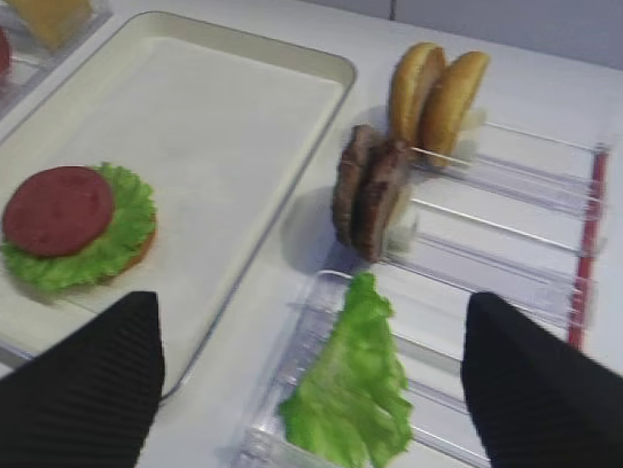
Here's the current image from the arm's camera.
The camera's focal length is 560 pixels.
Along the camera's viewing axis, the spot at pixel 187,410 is 0.373 m out.
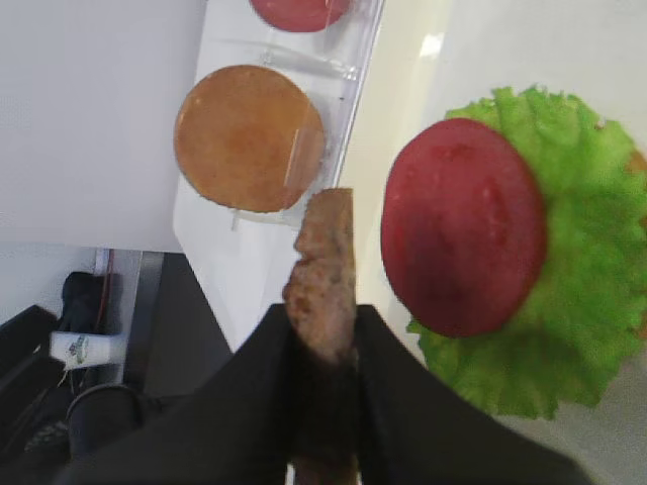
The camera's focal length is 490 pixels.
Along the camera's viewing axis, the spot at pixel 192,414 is 0.071 m out.
